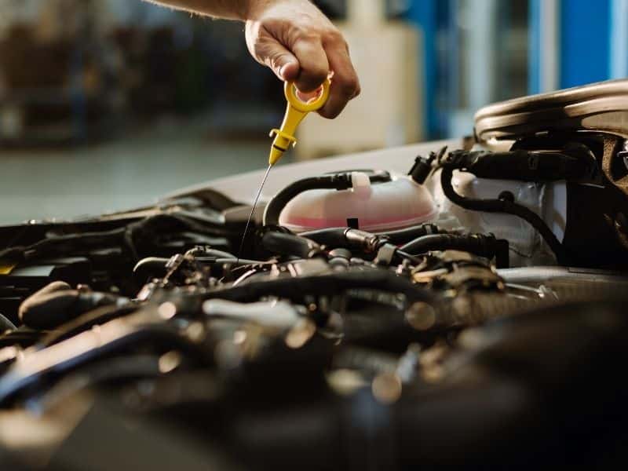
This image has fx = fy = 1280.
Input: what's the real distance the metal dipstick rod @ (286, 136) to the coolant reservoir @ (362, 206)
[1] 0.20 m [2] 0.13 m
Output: [2] 0.13 m
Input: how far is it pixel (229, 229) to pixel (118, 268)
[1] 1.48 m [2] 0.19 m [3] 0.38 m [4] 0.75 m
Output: [2] 0.19 m
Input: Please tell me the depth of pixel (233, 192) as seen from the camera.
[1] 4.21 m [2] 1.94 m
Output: [2] 1.94 m
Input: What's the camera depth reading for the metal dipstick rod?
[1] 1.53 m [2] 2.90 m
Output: [1] 1.53 m
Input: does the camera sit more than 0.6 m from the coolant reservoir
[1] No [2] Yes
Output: [2] Yes
